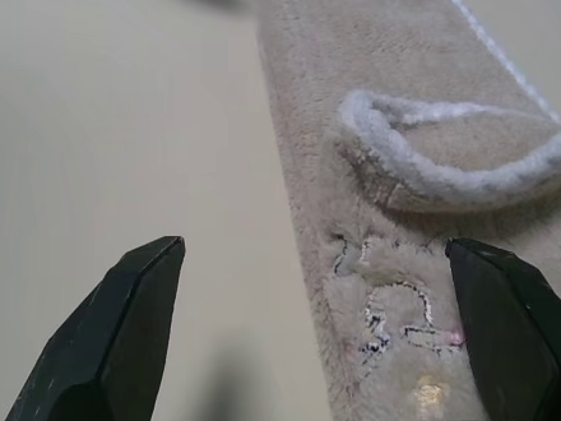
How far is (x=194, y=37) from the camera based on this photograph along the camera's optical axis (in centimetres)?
29.6

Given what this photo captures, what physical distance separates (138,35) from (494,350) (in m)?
0.267

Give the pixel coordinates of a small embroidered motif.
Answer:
(395, 311)

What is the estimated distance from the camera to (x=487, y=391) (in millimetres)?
101

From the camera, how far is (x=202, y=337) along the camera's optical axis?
16.3cm

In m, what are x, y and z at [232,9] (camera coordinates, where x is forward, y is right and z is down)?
(0.323, -0.031, -0.130)

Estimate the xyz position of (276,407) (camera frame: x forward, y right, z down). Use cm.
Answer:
(14.9, -0.1, 5.9)

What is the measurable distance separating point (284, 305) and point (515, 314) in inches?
3.59

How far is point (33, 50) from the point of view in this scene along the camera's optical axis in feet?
0.910

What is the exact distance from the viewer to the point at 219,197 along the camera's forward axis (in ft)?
0.678

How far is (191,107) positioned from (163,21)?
0.308ft

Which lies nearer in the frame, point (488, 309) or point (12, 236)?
point (488, 309)

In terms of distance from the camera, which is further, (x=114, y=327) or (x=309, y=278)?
(x=309, y=278)

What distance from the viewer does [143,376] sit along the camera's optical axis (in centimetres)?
9.5

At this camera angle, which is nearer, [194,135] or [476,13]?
[194,135]

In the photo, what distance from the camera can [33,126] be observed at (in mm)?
231

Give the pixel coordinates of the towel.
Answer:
(422, 203)

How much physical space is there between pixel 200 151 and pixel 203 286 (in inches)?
2.90

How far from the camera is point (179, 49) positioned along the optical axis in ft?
0.937
